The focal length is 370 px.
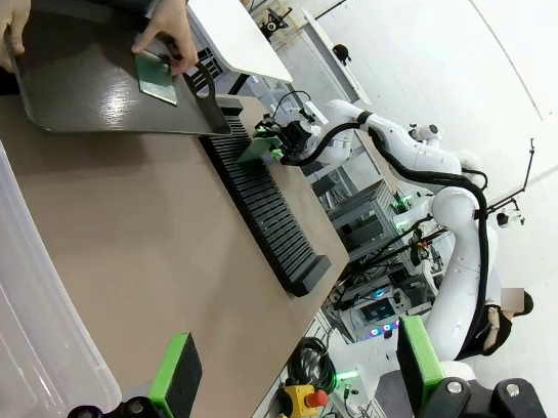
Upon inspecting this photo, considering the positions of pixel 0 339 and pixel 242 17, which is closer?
pixel 0 339

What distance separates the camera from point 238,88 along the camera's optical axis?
189.7cm

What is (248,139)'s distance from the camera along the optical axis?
91.7 centimetres

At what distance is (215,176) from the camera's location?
0.759 metres

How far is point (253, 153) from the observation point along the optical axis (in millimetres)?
863

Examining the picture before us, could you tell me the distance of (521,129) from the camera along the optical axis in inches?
138.29

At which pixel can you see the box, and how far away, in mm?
(0, 284), 315 mm

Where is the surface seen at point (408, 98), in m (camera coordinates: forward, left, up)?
(3.911, -1.451, 1.259)

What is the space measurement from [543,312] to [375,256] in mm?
2732

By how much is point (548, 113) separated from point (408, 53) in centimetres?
177.1

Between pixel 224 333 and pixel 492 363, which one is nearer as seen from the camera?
pixel 224 333

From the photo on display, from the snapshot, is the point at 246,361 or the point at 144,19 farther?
the point at 144,19

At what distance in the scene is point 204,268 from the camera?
0.605 m

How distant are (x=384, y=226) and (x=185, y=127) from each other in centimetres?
220.8

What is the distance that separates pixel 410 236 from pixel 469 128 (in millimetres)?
1951

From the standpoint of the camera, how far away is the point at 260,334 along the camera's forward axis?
2.112 feet

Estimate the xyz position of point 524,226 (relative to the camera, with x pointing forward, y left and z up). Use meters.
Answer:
(3.804, -2.970, -0.183)

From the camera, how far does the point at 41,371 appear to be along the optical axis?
308 mm
